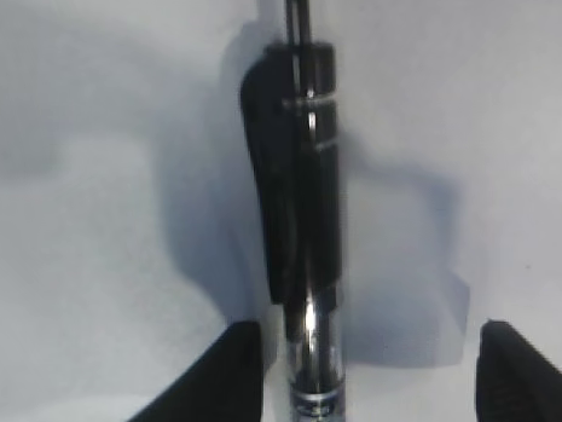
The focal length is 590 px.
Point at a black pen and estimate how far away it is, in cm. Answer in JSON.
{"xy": [307, 289], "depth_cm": 10.9}
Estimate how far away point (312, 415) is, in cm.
11.9
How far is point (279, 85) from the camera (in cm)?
9.6
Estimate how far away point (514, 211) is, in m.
0.12
